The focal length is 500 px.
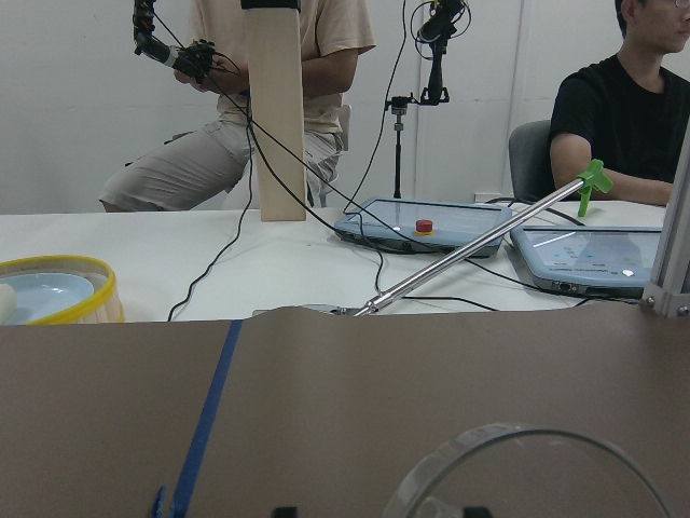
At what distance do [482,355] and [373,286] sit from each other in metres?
0.351

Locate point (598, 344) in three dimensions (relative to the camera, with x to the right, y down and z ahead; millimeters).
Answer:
(199, 66, 393)

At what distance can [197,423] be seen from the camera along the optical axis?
32.0 cm

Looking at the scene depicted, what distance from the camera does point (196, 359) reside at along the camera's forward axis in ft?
1.265

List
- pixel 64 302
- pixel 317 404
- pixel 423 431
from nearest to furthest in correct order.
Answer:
1. pixel 423 431
2. pixel 317 404
3. pixel 64 302

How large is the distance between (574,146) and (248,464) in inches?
45.89

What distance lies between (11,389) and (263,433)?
0.193 m

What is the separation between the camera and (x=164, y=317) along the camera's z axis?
652 mm

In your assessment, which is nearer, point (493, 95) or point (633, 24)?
point (633, 24)

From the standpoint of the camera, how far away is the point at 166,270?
793 millimetres

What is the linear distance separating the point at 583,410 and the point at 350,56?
43.85 inches

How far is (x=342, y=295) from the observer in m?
0.705

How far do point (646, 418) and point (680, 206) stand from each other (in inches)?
6.87

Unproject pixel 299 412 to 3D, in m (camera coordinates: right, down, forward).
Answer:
(-0.030, 0.099, 0.328)

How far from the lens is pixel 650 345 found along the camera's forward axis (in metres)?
0.389

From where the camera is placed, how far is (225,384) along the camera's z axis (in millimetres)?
356

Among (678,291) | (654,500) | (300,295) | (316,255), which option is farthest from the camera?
(316,255)

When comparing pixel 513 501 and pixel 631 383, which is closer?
pixel 513 501

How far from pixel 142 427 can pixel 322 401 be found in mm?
115

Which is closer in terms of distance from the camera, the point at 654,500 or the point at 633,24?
the point at 654,500

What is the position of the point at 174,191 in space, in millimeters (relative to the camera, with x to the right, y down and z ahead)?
(-453, -184, 1326)

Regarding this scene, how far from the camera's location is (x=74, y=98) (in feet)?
6.842

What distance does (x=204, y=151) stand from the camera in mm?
1337
